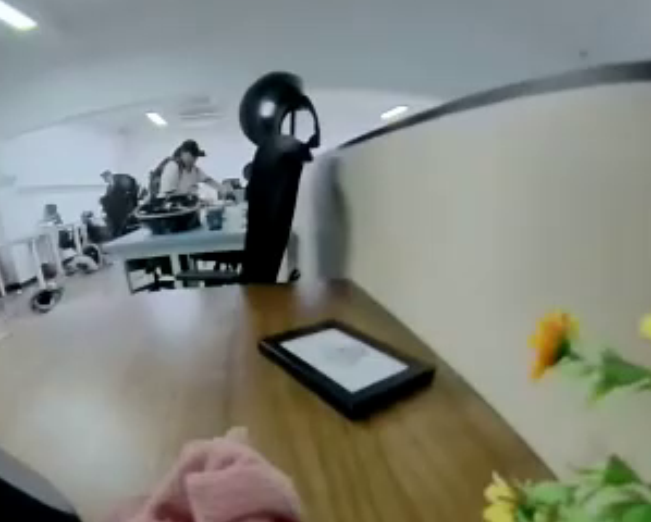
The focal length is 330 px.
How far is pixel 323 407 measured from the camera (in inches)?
10.22

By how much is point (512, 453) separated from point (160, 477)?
26.4 centimetres

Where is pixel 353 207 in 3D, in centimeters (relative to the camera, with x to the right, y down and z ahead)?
(5.6, -10.6, 68.6)

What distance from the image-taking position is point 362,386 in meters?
0.27

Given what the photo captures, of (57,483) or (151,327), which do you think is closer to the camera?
(57,483)

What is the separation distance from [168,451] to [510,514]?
213mm

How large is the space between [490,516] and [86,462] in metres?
0.25

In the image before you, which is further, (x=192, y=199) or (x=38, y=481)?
(x=192, y=199)

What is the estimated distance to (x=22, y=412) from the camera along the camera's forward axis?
0.671ft

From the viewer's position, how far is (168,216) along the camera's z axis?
140.1cm

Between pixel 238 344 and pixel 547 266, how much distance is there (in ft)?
1.03

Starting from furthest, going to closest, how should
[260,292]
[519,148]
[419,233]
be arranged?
1. [260,292]
2. [419,233]
3. [519,148]

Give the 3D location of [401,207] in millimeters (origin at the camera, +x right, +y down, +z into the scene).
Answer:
(107, -76, 490)

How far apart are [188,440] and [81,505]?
0.299 ft

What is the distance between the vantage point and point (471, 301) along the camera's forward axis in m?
0.33

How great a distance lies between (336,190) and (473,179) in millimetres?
486

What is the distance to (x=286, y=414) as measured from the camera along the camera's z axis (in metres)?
0.25

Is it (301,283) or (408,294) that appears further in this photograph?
(301,283)

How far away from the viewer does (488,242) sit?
12.21 inches

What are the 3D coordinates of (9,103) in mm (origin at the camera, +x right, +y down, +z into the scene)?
(-3675, -2359, 3055)

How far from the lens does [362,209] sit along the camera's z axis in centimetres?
64.0

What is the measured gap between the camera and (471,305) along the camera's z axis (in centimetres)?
32.7

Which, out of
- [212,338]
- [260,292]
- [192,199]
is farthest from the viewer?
[192,199]
